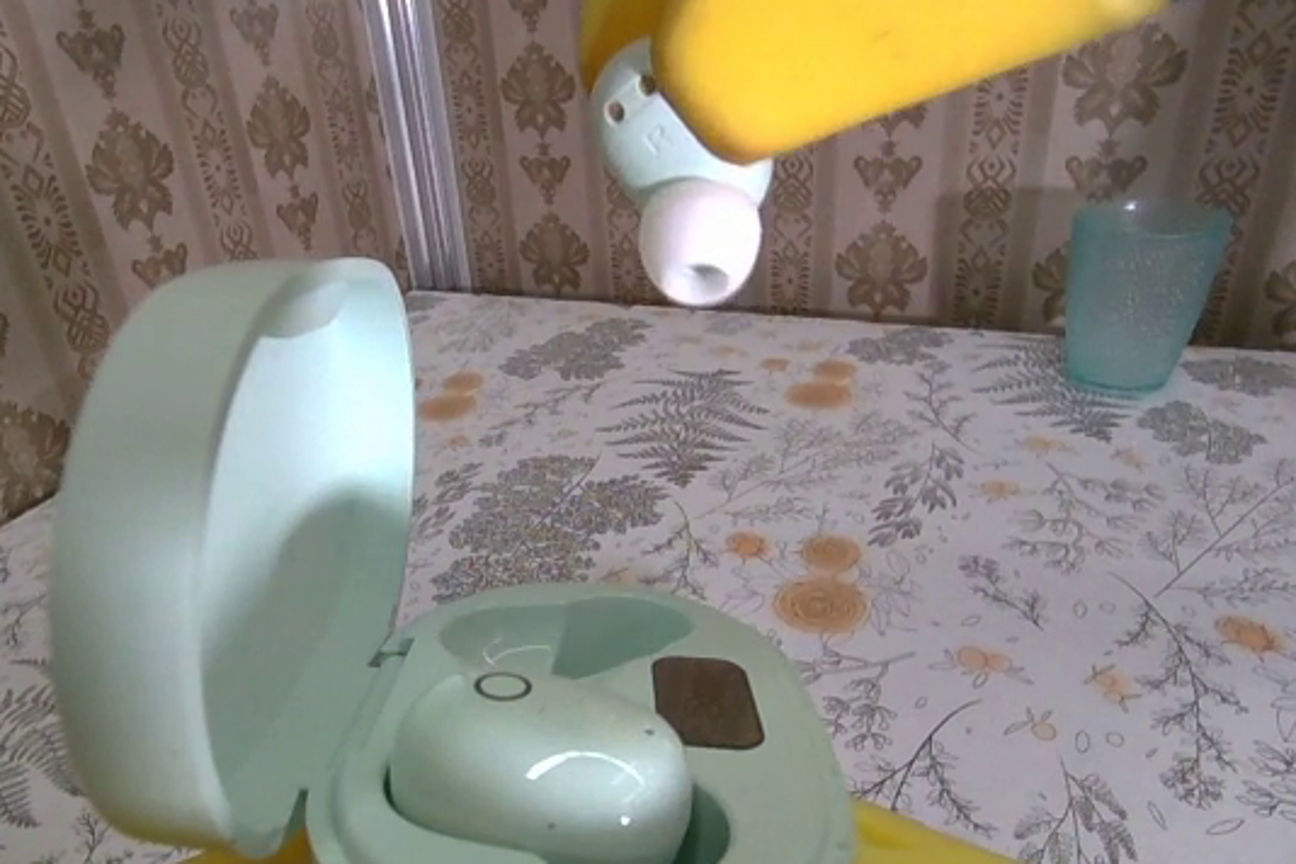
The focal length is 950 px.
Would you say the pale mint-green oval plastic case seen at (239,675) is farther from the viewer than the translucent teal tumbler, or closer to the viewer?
Closer
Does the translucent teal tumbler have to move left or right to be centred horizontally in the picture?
Left
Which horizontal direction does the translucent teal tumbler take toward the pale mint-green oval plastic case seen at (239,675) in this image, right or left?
Left
